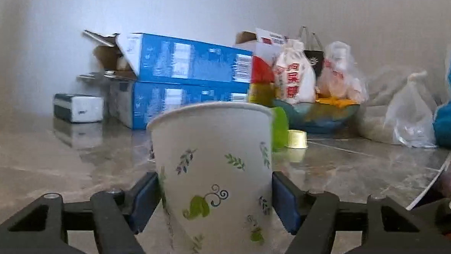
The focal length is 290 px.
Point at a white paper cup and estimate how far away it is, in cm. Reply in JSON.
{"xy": [212, 149], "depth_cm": 12.0}
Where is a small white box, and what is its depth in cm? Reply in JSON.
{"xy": [75, 108], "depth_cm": 60.4}
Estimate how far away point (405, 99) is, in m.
0.607
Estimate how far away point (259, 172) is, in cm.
12.6
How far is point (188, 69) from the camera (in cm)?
63.7
